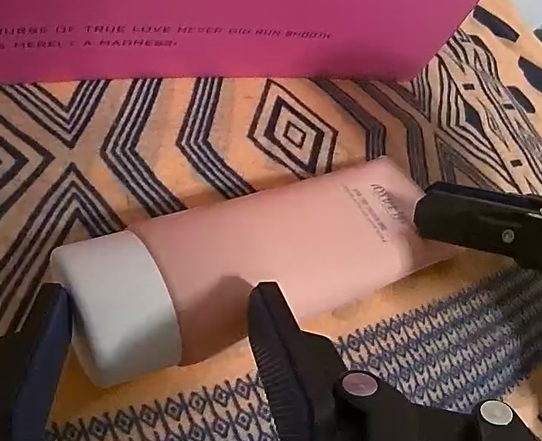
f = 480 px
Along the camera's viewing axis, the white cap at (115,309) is 11.1 cm out.
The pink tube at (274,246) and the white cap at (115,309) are 5.3 cm apart.
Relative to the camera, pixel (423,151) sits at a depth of 25.8 cm.
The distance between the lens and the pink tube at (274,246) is 14.5 cm.
